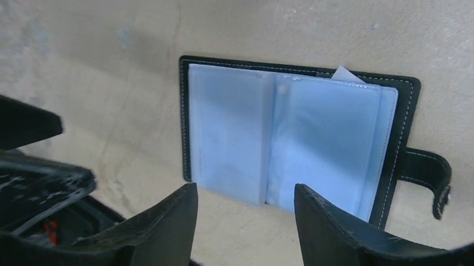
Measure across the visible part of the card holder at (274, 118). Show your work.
True span: about 17.6 cm
Edge pixels: (182, 130), (441, 157)
Span in the image = sqrt((441 - 182)^2 + (157 - 130)^2) = 260 px
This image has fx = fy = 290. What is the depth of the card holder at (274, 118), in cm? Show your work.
Depth = focal length * true span / span in the image = 290 * 17.6 / 260 = 19.6 cm
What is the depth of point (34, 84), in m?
0.30
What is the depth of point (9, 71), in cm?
31.5
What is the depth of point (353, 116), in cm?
17.0
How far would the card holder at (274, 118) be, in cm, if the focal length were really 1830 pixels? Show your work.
Depth = focal length * true span / span in the image = 1830 * 17.6 / 260 = 123.9 cm
